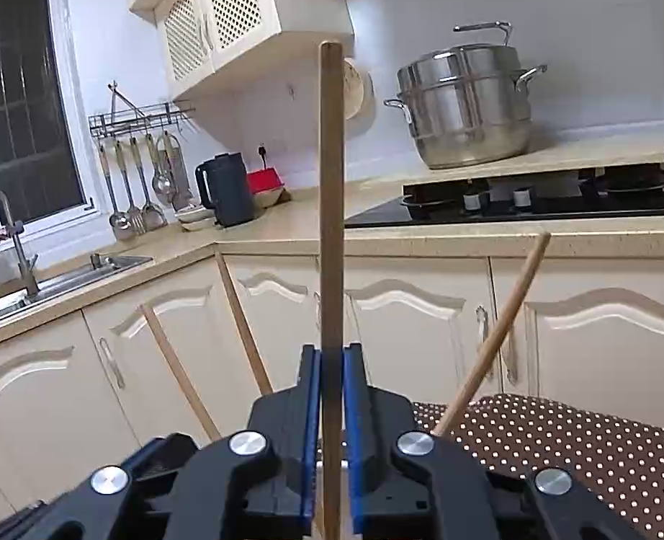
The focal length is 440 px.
How far is the stove at (545, 197) from where the picture was taken in cm? Digits only.
73.6
Farther one, the spot at pixel (532, 379) or the steel pot at (466, 111)?
steel pot at (466, 111)
Say the depth of the spot at pixel (661, 184). Give it in cm. Digits only.
62.6
